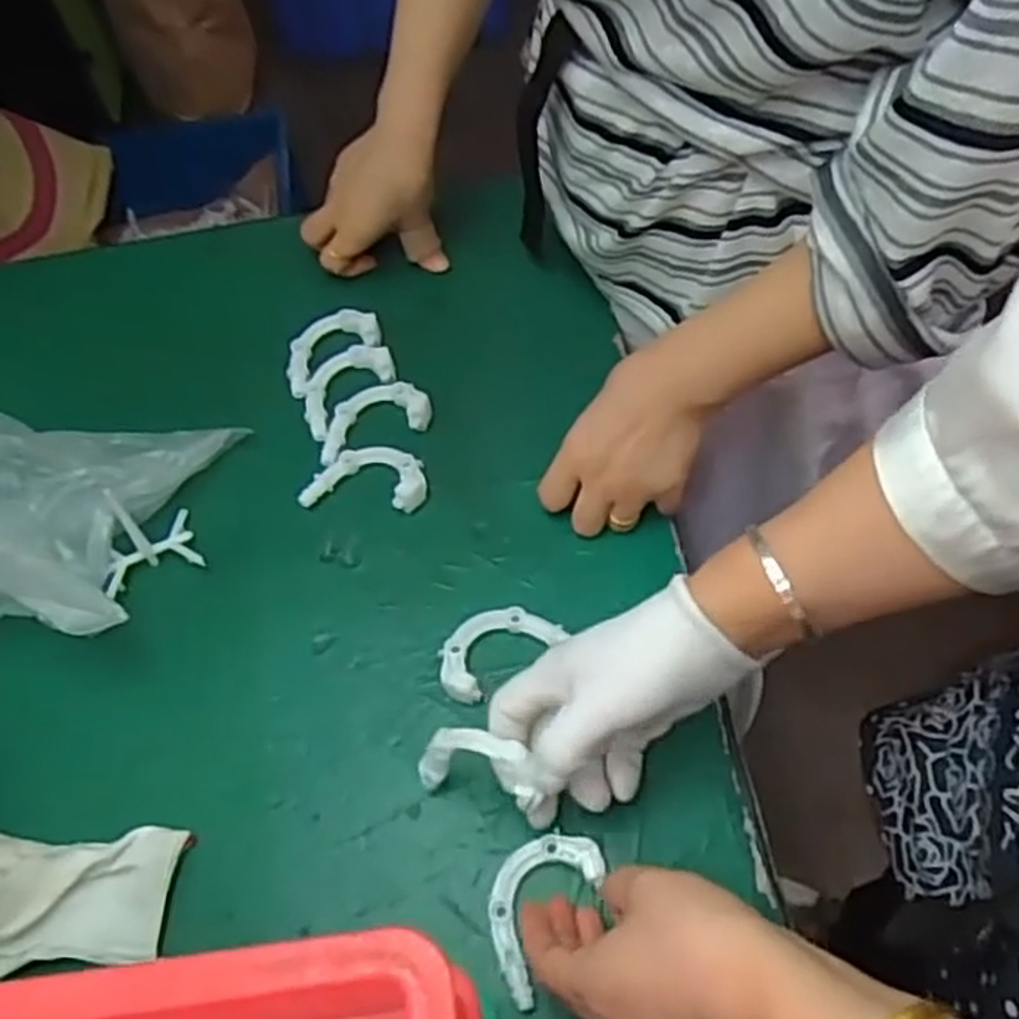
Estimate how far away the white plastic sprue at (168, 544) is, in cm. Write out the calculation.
Endpoints: (109, 490), (109, 598)
Actual size ≈ 6.8 cm
Apparent size = 598 - 490 = 108 px
Focal length ≈ 940 px
Distance = focal length * actual size / apparent size = 940 * 6.8 / 108 = 59.2 cm
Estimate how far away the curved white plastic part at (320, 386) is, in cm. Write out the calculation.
Endpoints: (304, 419), (388, 348)
Actual size ≈ 7.8 cm
Apparent size = sqrt((388 - 304)^2 + (419 - 348)^2) = 110 px
Distance = focal length * actual size / apparent size = 940 * 7.8 / 110 = 66.7 cm
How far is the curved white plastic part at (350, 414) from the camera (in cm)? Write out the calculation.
Endpoints: (322, 445), (431, 406)
Actual size ≈ 8.1 cm
Apparent size = sqrt((431 - 322)^2 + (445 - 406)^2) = 116 px
Distance = focal length * actual size / apparent size = 940 * 8.1 / 116 = 65.6 cm
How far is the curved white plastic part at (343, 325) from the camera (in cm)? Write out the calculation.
Endpoints: (286, 374), (376, 314)
Actual size ≈ 7.9 cm
Apparent size = sqrt((376 - 286)^2 + (374 - 314)^2) = 108 px
Distance = focal length * actual size / apparent size = 940 * 7.9 / 108 = 68.8 cm
